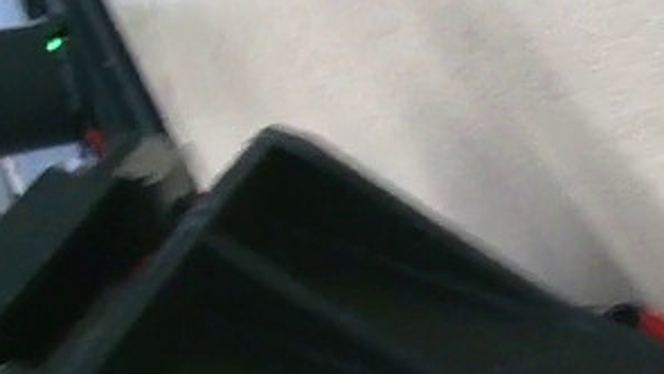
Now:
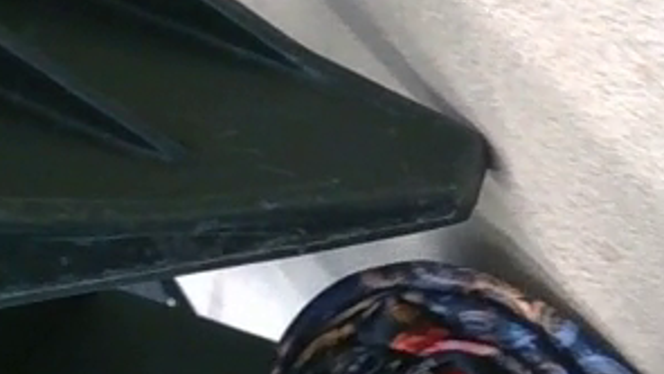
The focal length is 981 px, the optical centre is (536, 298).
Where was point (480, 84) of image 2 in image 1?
out of view
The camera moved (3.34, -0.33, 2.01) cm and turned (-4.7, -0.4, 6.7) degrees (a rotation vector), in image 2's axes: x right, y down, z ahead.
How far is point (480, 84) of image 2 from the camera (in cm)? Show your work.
In image 1: out of view, so can't triangulate
Depth ~ 12.3 cm
